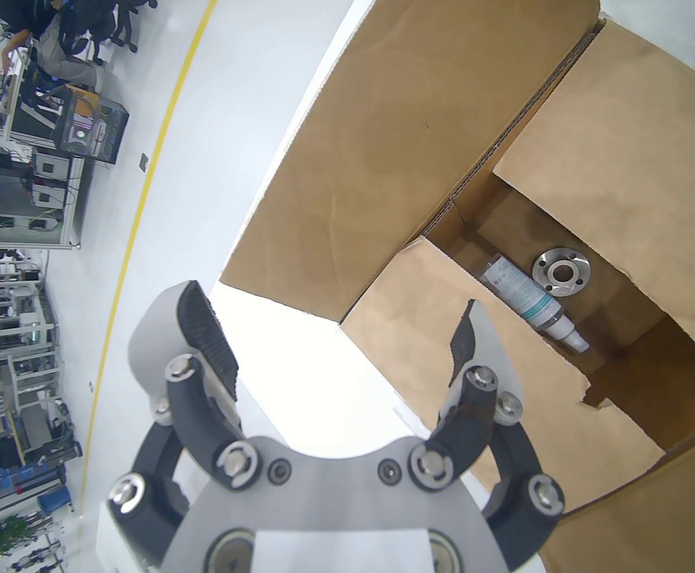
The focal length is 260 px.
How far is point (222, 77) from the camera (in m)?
1.436
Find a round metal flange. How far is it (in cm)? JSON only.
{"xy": [560, 270], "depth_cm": 29.0}
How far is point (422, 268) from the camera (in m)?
0.210
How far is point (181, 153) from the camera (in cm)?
165.0
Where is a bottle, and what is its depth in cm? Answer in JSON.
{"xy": [530, 302], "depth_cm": 27.8}
